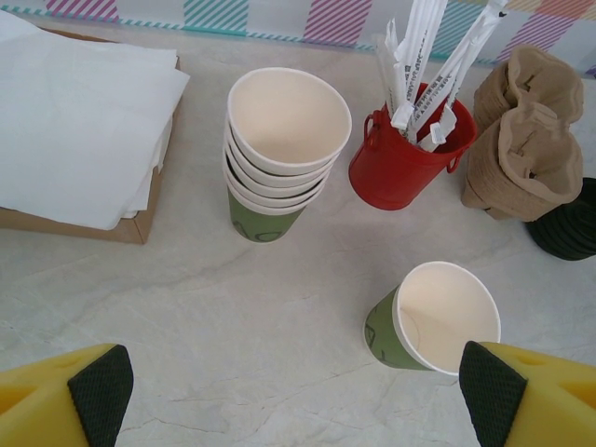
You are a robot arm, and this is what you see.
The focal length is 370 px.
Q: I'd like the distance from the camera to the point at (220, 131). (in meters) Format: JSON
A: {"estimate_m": 0.444}
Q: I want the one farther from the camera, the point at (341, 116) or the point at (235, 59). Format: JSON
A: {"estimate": "point at (235, 59)"}
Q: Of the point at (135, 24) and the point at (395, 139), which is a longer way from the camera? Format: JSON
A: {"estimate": "point at (135, 24)"}
